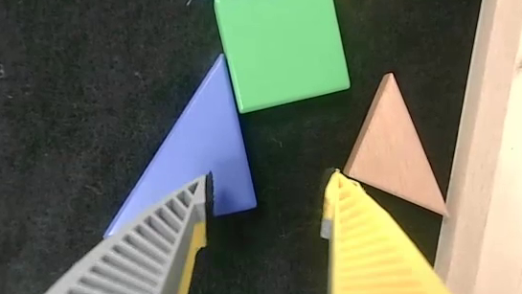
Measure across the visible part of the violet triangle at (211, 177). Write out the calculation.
True size: about 3.4 cm
Opposite edges: (161, 145), (256, 206)
Size in the image = sqrt((256 - 161)^2 + (206 - 145)^2) = 113 px
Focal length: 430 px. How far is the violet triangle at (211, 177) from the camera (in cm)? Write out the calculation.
Depth = focal length * true size / size in the image = 430 * 3.4 / 113 = 12.9 cm
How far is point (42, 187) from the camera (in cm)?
13.9
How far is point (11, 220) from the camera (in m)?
0.14
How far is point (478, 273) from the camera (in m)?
0.14
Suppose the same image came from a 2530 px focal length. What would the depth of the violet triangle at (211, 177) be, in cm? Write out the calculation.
Depth = focal length * true size / size in the image = 2530 * 3.4 / 113 = 76.1 cm
